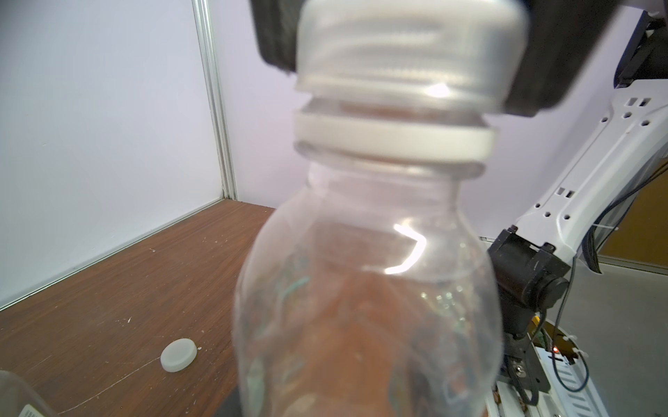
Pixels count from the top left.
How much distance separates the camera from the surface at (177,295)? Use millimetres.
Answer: around 406 millimetres
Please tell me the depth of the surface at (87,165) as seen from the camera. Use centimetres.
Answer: around 45 centimetres
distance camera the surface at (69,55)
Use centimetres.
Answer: around 40 centimetres
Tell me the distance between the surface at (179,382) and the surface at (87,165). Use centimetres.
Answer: around 44 centimetres
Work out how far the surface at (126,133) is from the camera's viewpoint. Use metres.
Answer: around 0.49 metres
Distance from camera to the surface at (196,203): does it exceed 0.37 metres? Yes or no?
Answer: yes
